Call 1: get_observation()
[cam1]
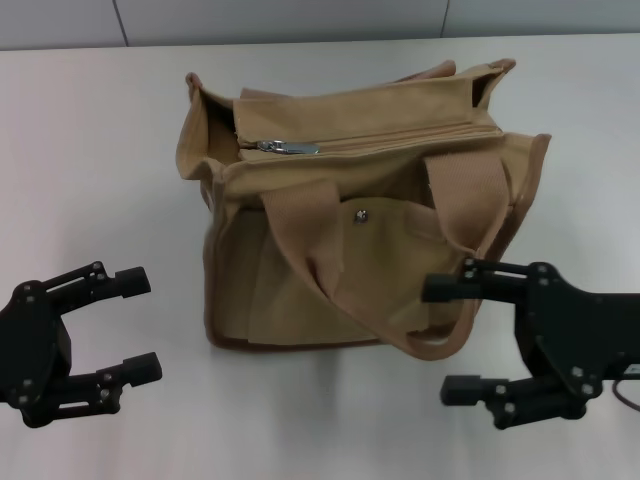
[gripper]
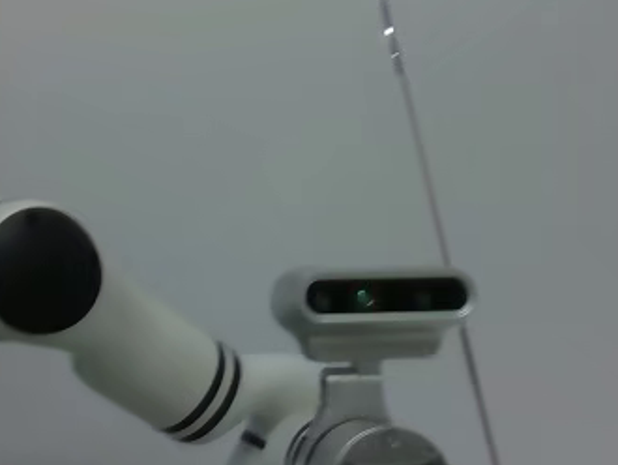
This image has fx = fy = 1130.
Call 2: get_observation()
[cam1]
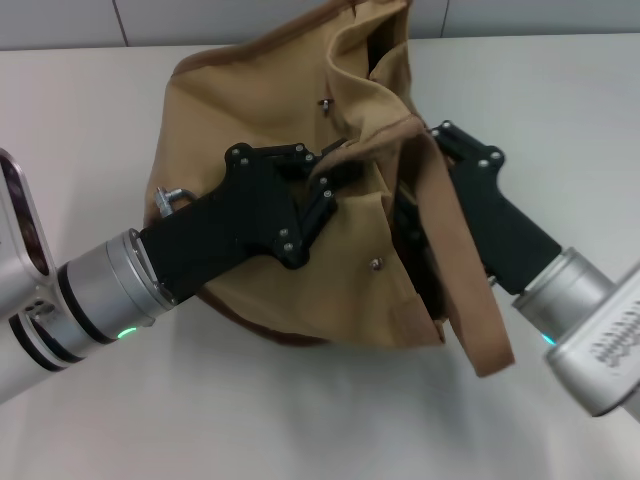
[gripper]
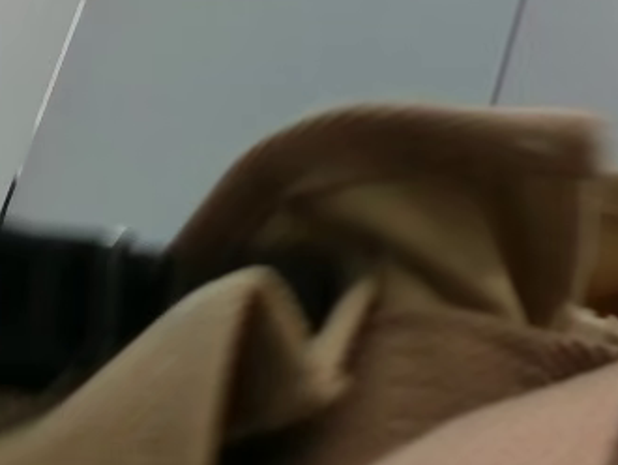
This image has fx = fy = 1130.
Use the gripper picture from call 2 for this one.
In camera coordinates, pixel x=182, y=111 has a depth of 803mm.
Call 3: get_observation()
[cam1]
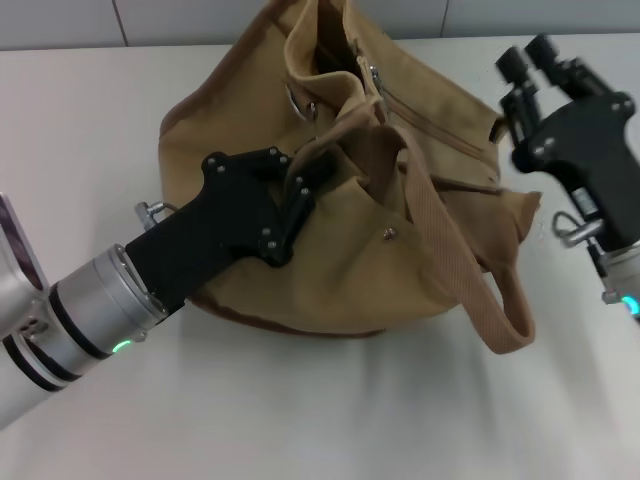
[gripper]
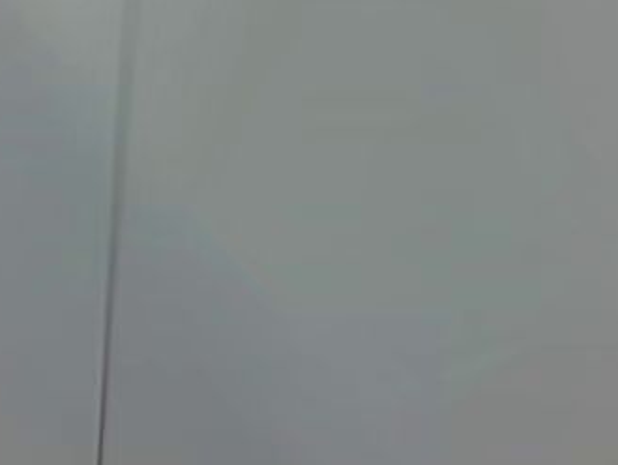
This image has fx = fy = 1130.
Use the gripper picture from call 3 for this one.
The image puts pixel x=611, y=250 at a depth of 546mm.
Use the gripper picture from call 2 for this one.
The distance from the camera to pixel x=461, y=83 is 664mm.
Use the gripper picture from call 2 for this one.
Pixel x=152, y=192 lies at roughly 795mm from the camera.
